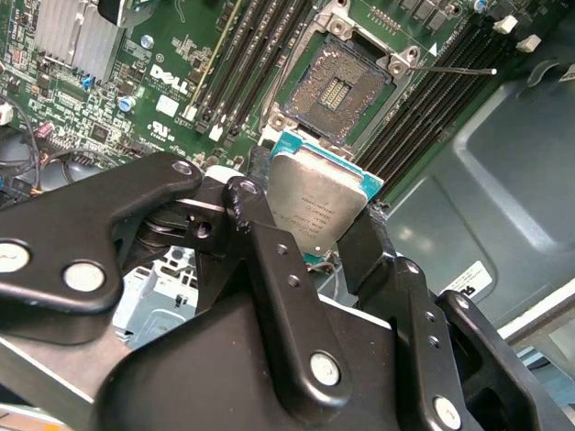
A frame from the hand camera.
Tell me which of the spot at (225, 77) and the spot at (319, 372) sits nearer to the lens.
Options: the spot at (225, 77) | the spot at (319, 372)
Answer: the spot at (319, 372)
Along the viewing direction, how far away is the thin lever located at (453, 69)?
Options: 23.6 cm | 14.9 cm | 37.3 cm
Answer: 23.6 cm
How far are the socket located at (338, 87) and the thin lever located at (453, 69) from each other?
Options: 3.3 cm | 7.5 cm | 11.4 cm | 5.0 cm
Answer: 7.5 cm
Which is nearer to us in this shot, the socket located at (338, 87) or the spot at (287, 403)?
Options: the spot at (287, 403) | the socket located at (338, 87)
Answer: the spot at (287, 403)
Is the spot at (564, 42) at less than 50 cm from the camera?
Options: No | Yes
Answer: Yes
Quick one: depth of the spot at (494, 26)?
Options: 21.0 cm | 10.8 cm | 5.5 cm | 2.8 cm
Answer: 21.0 cm
